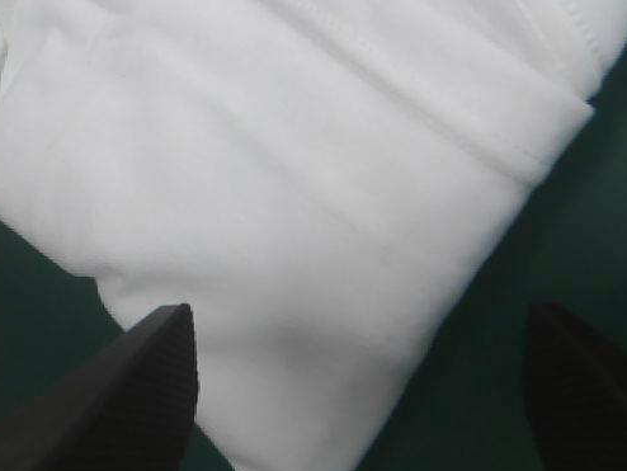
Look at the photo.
Say how far the point at 552,382 is from the point at 446,364. Use m. A rough figure will do. -> 0.07 metres
How far back from the lens is the point at 187,297? Use m. A rough figure will do. -> 0.20 metres
How far off is the point at 552,382 from whoever took this picture? Use m. A rough figure will do. -> 0.11 metres
I'd like to know the distance between the point at 187,297 and the point at 142,458. Use m. A rough figure will do. -> 0.10 metres
